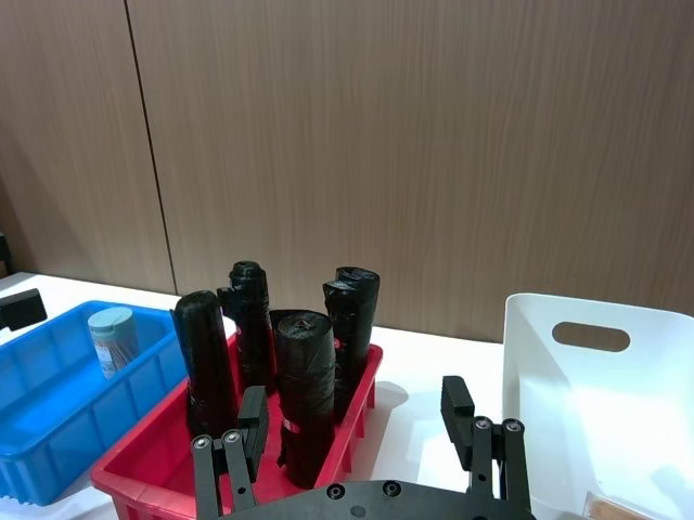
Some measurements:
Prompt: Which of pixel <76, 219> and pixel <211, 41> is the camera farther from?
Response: pixel <76, 219>

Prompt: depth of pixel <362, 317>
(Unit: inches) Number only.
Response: 16.8

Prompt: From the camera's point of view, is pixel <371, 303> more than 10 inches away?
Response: Yes

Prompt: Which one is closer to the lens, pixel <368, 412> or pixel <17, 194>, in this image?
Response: pixel <368, 412>

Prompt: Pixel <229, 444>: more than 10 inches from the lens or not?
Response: No

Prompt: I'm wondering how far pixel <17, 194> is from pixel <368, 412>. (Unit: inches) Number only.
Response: 30.4

